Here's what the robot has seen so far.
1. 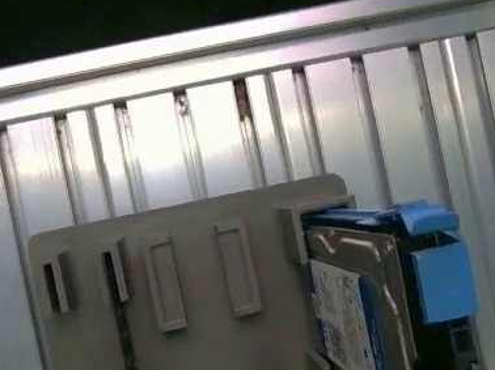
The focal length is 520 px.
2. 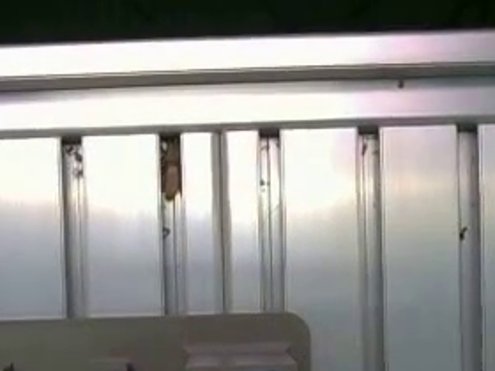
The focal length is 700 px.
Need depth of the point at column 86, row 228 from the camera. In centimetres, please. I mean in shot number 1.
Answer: 32.1 centimeters
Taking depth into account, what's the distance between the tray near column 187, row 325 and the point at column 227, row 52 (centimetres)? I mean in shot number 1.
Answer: 18.3 centimeters
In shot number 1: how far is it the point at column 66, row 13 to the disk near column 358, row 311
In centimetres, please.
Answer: 108.8 centimeters
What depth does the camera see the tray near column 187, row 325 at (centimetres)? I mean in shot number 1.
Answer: 32.6 centimeters
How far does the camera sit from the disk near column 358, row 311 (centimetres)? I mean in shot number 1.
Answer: 24.3 centimeters
